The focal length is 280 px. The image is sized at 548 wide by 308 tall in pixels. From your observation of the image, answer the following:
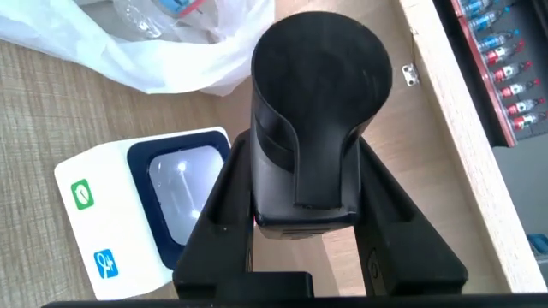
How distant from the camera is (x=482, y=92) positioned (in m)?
1.193

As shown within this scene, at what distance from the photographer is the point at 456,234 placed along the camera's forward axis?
390 mm

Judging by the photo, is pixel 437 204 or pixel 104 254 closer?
pixel 104 254

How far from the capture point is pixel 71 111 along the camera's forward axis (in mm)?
205

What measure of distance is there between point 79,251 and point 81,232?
0.017 metres

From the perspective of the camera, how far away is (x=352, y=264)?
0.468m

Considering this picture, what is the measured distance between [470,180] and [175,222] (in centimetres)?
26.7

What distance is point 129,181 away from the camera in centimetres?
16.7

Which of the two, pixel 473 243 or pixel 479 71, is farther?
pixel 479 71

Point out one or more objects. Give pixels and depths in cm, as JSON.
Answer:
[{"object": "dark cylindrical container", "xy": [318, 77], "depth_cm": 6.7}]

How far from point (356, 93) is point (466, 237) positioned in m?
0.423

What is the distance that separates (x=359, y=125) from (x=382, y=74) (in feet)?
0.049

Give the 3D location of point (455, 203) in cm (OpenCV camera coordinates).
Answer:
(25.6, 6.9, 38.7)

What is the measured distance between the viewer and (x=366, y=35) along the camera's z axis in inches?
2.83

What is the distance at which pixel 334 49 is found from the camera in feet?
0.228

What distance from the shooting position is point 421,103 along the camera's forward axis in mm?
401

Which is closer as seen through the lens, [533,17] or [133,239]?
[133,239]

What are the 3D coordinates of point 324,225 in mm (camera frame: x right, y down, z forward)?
(16, 22, 86)
